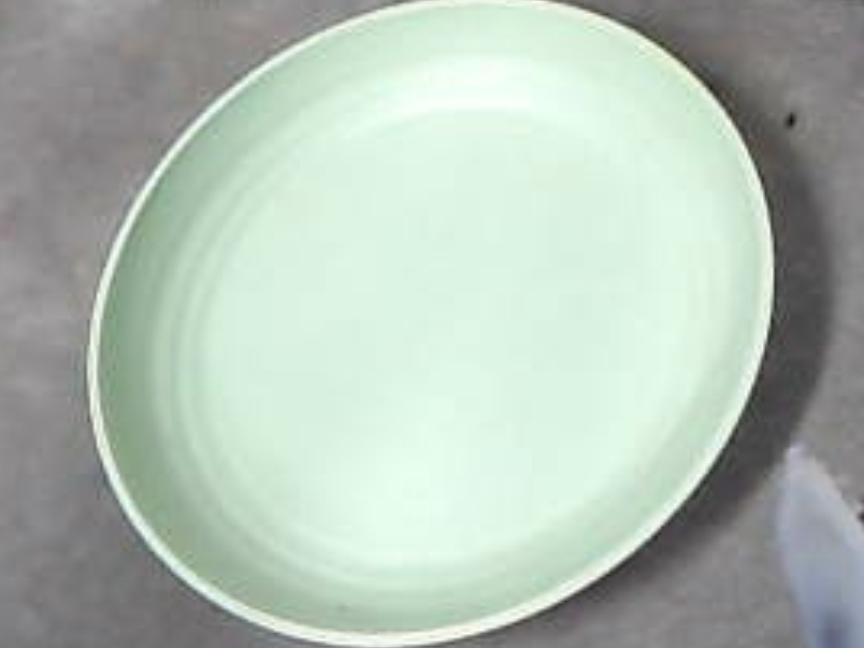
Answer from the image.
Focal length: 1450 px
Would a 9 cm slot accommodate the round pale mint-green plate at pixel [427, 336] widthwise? Nope
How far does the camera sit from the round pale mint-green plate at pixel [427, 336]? 16.3 in
